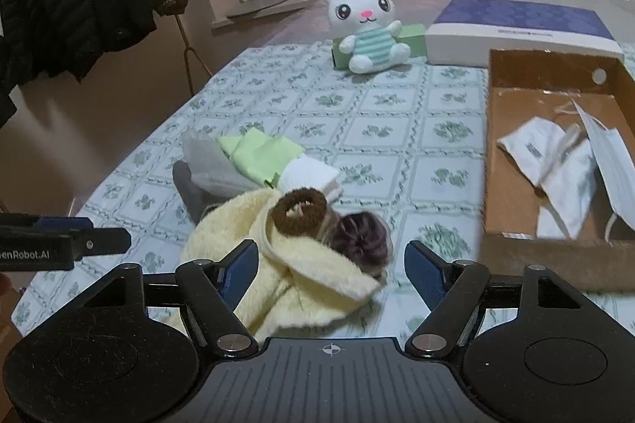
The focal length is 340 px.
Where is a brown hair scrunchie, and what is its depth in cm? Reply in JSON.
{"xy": [298, 213], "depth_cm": 29.4}
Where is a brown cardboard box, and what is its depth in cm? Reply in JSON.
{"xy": [531, 84], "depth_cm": 42.2}
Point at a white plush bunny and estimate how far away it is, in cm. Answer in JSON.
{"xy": [362, 14], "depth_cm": 52.9}
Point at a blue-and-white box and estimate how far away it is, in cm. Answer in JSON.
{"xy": [471, 28], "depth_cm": 51.2}
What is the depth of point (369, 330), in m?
0.236
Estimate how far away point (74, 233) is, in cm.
15.5
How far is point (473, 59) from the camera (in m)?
0.512
